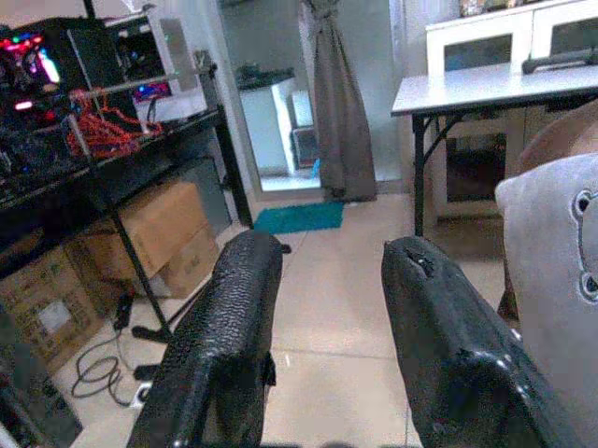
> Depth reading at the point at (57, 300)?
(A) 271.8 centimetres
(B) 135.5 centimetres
B
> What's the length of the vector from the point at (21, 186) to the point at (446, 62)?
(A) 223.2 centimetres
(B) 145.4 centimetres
B
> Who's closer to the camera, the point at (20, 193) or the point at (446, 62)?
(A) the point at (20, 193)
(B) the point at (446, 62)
A
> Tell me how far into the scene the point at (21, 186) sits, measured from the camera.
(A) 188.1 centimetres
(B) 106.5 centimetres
B
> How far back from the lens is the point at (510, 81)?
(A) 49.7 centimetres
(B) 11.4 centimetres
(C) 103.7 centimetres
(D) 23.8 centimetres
C
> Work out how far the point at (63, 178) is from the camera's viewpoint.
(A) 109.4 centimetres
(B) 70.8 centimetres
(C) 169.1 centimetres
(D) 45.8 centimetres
A
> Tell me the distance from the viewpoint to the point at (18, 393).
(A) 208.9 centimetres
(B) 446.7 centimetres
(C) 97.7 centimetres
C
